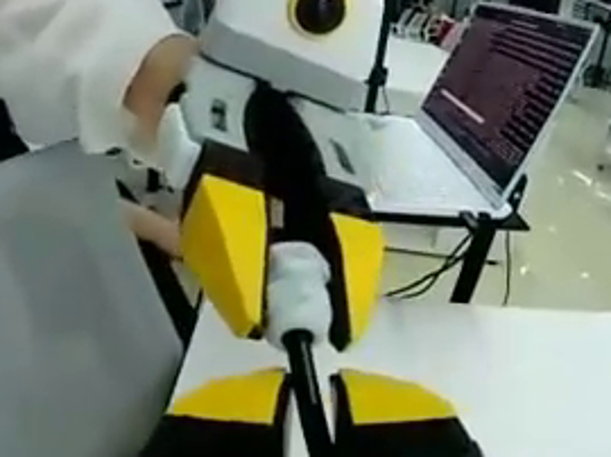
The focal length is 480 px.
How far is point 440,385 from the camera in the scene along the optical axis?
482 mm

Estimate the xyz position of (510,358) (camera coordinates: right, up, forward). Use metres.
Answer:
(0.245, -0.165, 0.530)

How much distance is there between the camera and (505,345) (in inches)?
21.75

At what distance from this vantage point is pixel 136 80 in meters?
0.26

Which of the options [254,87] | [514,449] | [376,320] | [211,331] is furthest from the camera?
[376,320]

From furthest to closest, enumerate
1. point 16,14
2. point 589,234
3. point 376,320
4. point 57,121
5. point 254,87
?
1. point 589,234
2. point 376,320
3. point 57,121
4. point 16,14
5. point 254,87

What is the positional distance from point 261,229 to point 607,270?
9.187ft

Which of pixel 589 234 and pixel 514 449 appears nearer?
pixel 514 449

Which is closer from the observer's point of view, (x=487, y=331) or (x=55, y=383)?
(x=55, y=383)

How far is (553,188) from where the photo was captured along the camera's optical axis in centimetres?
332.7

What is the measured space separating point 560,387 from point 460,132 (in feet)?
1.25

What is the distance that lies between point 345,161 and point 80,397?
0.921ft

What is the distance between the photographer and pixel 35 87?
278mm

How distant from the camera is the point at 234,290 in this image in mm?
125

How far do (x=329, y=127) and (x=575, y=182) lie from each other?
4.06 meters

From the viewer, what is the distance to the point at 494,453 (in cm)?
40.3

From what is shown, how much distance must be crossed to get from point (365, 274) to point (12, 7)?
11.59 inches

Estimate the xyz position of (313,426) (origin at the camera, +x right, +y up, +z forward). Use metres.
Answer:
(0.002, -0.051, 0.116)

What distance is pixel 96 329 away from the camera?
1.173 feet

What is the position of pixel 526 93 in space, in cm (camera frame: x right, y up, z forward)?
(27.2, 15.9, 52.4)

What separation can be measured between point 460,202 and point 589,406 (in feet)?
0.98

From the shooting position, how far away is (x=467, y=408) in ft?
1.50

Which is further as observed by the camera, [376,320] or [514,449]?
[376,320]
